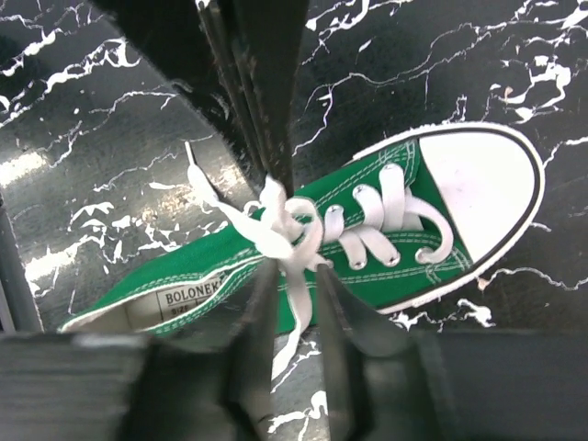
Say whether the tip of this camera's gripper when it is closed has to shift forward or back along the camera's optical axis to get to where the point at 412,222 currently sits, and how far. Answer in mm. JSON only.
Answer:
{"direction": "forward", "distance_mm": 33}

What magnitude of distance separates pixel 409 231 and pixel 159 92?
19.8 centimetres

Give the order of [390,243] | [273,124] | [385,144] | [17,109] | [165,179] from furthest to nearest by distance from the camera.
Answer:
[17,109], [165,179], [385,144], [390,243], [273,124]

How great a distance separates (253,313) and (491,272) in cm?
17.5

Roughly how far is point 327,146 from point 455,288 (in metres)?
0.120

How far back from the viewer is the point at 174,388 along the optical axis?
0.160ft

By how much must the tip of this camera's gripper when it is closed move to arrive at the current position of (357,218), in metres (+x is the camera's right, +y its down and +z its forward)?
(0.031, -0.022, 0.029)

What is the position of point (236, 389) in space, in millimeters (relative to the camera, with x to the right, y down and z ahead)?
(-13, 36, 79)

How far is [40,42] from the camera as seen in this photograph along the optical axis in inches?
10.80

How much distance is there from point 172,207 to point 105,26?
5.86 inches

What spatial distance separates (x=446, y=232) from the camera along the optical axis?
0.176m

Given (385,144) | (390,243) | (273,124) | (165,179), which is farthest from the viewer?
(165,179)

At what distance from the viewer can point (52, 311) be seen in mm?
260

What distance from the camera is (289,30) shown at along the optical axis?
0.076 meters

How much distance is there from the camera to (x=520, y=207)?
0.180m

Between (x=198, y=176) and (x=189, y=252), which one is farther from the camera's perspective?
(x=198, y=176)

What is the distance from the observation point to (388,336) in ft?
0.245

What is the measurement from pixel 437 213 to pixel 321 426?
0.501 feet

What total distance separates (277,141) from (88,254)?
0.219m

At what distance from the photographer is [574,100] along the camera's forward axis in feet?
0.702

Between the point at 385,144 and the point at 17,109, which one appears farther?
the point at 17,109

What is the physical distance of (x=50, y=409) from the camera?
0.099 ft

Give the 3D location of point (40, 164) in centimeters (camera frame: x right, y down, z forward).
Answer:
(-19.4, -4.5, 26.9)

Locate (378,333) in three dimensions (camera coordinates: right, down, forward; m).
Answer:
(0.017, 0.023, 0.077)

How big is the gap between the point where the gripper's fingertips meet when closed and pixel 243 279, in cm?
3.5

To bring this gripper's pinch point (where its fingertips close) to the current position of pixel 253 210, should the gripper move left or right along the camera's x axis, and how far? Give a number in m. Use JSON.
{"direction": "left", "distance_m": 0.028}
